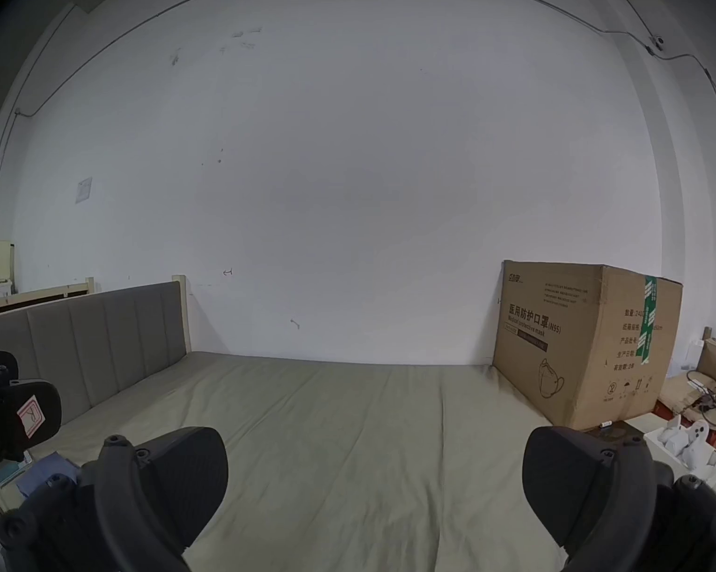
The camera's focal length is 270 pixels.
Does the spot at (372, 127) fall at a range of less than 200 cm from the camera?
Yes.
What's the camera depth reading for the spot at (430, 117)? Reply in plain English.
About 102 cm from the camera.
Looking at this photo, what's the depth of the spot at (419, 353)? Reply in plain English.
113 cm, roughly.
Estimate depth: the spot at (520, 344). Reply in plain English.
Looks like 89 cm.
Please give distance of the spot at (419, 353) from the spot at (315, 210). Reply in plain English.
Around 77 cm, point to point.
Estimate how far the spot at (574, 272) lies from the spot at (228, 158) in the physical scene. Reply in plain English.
Approximately 145 cm.
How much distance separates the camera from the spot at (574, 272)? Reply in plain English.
Somewhere near 60 cm.
